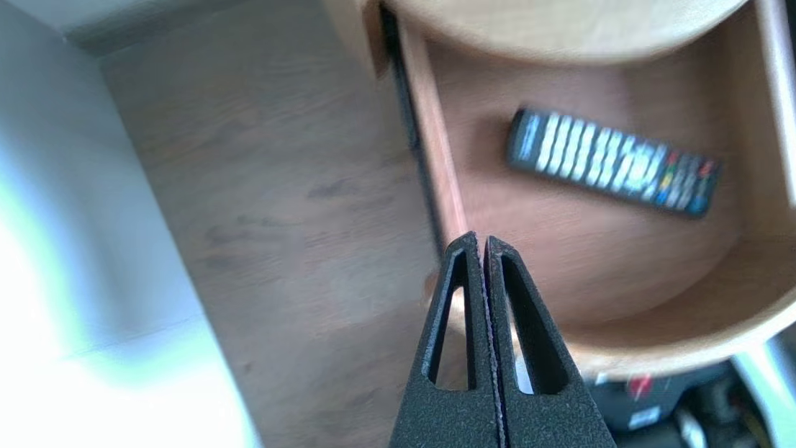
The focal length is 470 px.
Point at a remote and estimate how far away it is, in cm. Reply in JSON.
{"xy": [612, 161], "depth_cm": 39.3}
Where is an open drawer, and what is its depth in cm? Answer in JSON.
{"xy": [737, 317], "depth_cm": 33.6}
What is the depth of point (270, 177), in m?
0.890
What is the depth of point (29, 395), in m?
0.473
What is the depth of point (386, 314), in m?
0.928
